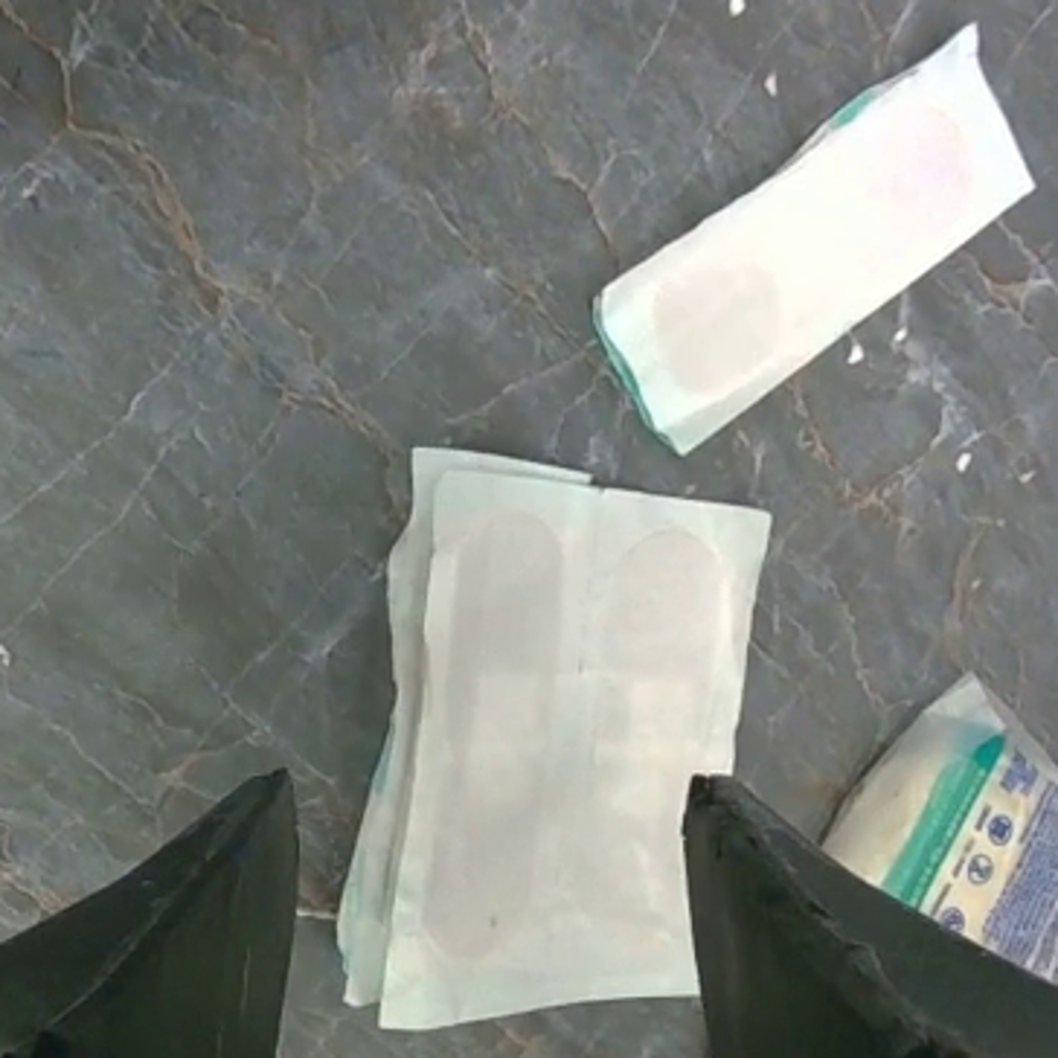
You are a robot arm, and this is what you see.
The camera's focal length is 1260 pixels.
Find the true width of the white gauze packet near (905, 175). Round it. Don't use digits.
three centimetres
